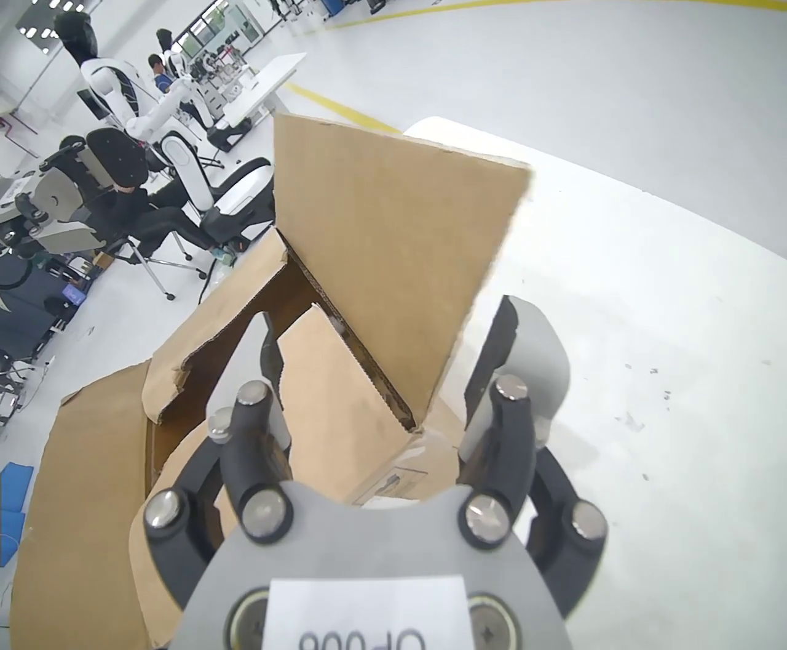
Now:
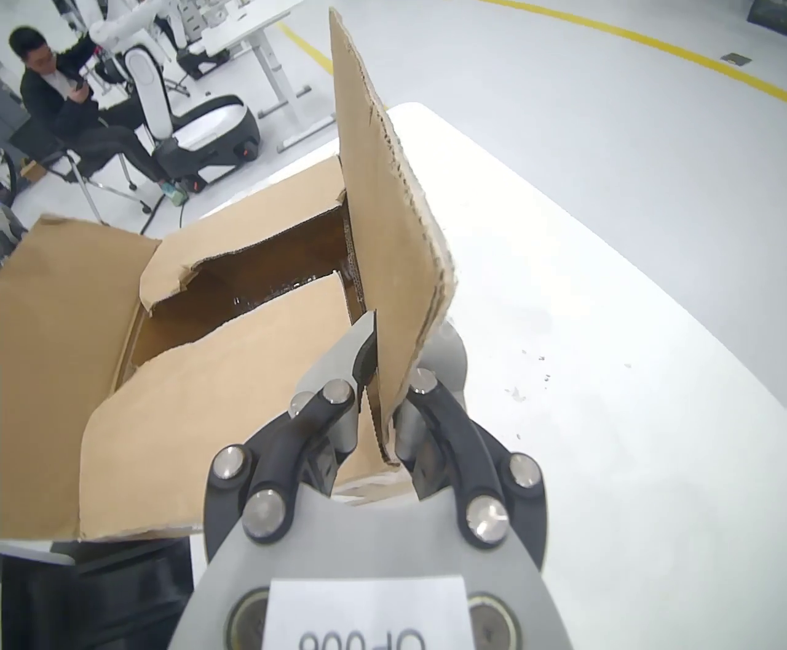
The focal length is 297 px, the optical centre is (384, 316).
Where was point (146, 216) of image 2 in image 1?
[203, 281]
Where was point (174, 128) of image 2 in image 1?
[215, 198]
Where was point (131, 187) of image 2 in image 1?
[187, 258]
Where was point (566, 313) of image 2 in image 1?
[671, 308]
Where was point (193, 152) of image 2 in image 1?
[234, 216]
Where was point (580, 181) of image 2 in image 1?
[622, 154]
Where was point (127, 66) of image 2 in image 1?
[165, 153]
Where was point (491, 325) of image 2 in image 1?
[577, 338]
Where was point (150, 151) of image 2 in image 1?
[197, 223]
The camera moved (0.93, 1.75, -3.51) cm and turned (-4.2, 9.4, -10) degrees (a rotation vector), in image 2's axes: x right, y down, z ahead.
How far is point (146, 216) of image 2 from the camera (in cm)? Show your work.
Same point in image 1: (203, 281)
Lens distortion: too large to triangulate
Depth by eye ≈ 193.0 cm
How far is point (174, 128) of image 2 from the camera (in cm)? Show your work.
Same point in image 1: (215, 198)
Lens distortion: too large to triangulate
Depth by eye ≈ 169.8 cm
